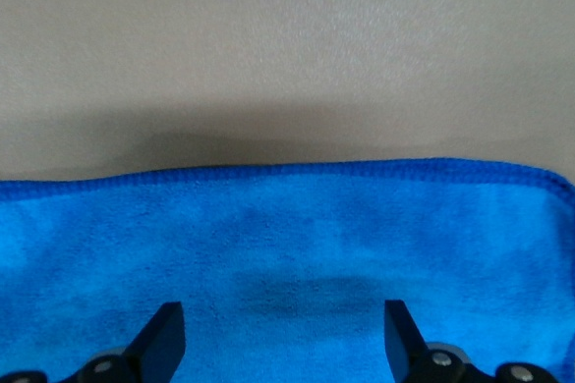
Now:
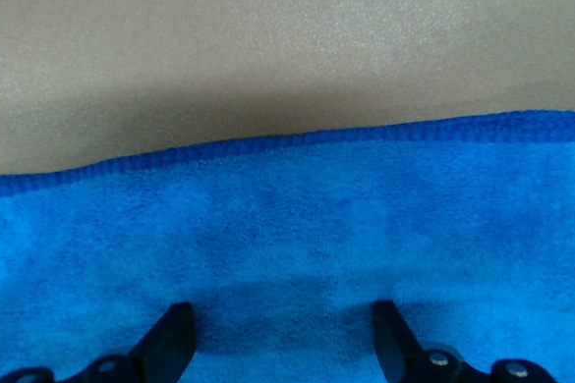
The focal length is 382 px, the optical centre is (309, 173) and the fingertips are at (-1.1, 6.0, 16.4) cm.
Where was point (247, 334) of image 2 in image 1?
[223, 321]
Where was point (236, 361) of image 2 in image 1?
[212, 342]
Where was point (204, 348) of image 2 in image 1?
[188, 330]
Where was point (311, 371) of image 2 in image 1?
[274, 354]
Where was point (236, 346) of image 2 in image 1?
[213, 329]
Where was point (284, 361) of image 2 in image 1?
[252, 346]
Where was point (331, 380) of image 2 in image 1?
[291, 359]
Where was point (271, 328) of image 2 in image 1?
[243, 317]
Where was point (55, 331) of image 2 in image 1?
[65, 308]
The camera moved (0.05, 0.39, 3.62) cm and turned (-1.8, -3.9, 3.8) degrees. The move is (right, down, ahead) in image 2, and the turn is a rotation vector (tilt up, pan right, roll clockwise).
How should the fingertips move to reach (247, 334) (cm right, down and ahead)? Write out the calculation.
Match in image 1: (223, 321)
Lens distortion: small
Without the rotation = (223, 321) rotated by (1.8, 3.9, -3.8) degrees = (260, 310)
Shift in y = 310 - 334 = -24 px
Pixels from centre = 310 - 173 = 137 px
Depth = (focal length · move down - pixels from centre · move ahead) / shift = (382 · 0.39 - 137 · 3.62) / (-24) = (148.98 - 495.94) / (-24) = -346.96 / (-24) = 14.5 cm
Right of the camera = (x - centre x) · depth / focal length = (247 - 309) · 14.5 / 382 = -2.4 cm
Down from the camera = (y - centre y) · depth / focal length = (334 - 173) · 14.5 / 382 = 6.1 cm
From the fingertips = (right, down, depth) - fingertips = (-2.4, 6.1, 14.5) - (-1.1, 6.0, 16.4) = (-1.3, 0.1, -1.9) cm
Would the fingertips close on that exact spot? yes
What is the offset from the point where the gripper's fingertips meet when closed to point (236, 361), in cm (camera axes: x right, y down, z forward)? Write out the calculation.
Match in image 1: (212, 342)
Lens distortion: small
Without the rotation = (212, 342) rotated by (1.8, 3.9, -3.8) degrees = (251, 331)
Shift in y = 331 - 361 = -30 px
Pixels from centre = 331 - 173 = 158 px
Depth = (focal length · move down - pixels from centre · move ahead) / shift = (382 · 0.39 - 158 · 3.62) / (-30) = (148.98 - 571.96) / (-30) = -422.98 / (-30) = 14.1 cm
Right of the camera = (x - centre x) · depth / focal length = (236 - 309) · 14.1 / 382 = -2.7 cm
Down from the camera = (y - centre y) · depth / focal length = (361 - 173) · 14.1 / 382 = 6.9 cm
From the fingertips = (right, down, depth) - fingertips = (-2.7, 6.9, 14.1) - (-1.1, 6.0, 16.4) = (-1.6, 0.9, -2.3) cm
Would the fingertips close on that exact spot? yes
